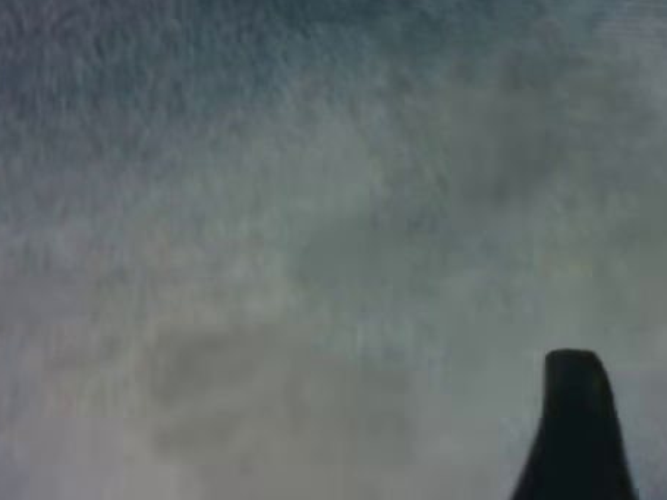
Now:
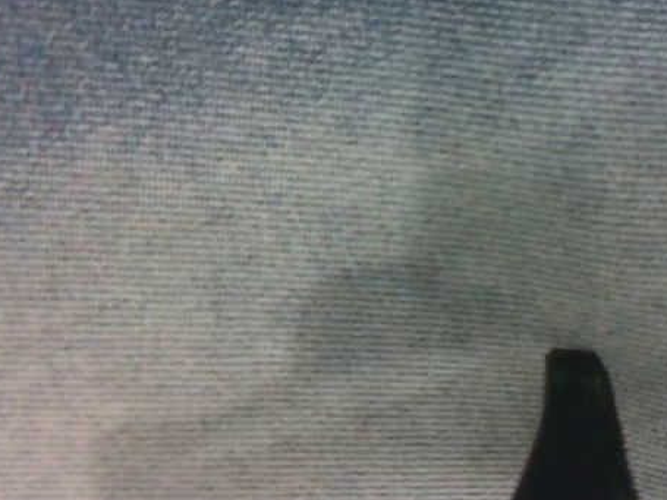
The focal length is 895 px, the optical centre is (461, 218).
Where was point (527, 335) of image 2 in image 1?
[574, 258]
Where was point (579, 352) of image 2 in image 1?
on the gripper
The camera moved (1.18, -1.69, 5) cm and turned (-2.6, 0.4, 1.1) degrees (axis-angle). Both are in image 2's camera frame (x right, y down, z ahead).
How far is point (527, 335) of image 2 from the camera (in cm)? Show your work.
Match in image 1: (574, 258)
Lens distortion: small
With the camera's turn undone = (574, 258) rotated by (2.6, -0.4, -1.1) degrees = (568, 215)
Parallax in y = 215 - 335 = -120 px
Pixels from centre = 215 - 218 = -3 px
Depth = (focal length · move down - pixels from centre · move ahead) / parallax = (895 · (-1.69) - (-3) · 5) / (-120) = (-1512.55 - (-15)) / (-120) = -1497.55 / (-120) = 12.5 cm
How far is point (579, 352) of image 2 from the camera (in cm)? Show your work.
Match in image 1: it moves with the camera, so can't triangulate
Estimated depth ≈ 12.3 cm
